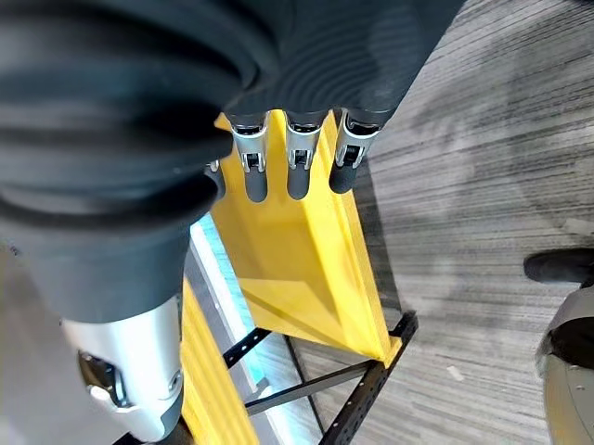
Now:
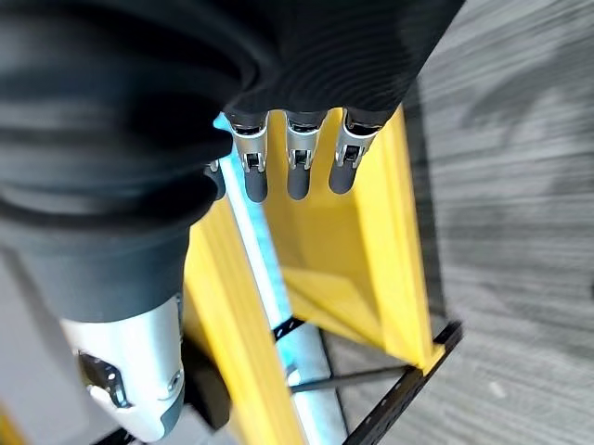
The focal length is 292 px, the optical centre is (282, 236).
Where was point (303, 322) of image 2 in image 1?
[269, 331]
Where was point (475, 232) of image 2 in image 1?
[416, 224]
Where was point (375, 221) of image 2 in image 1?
[322, 222]
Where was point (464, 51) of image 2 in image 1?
hidden
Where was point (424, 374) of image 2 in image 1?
[386, 367]
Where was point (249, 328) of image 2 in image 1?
[191, 344]
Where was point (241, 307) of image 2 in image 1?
hidden
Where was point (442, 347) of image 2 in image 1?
[399, 338]
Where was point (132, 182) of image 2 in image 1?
on the gripper
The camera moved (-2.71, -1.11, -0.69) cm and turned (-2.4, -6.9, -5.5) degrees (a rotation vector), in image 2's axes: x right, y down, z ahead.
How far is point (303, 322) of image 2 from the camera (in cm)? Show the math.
Same point in image 1: (269, 331)
Lens distortion: small
Without the rotation = (269, 331) rotated by (2.4, 6.9, 5.5) degrees = (296, 318)
Shift in x = 296 - 303 = -7 px, too small to triangulate
Estimated depth ≈ 90.5 cm
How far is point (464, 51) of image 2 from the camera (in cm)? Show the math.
Same point in image 1: hidden, so can't triangulate
Estimated depth ≈ 50.4 cm
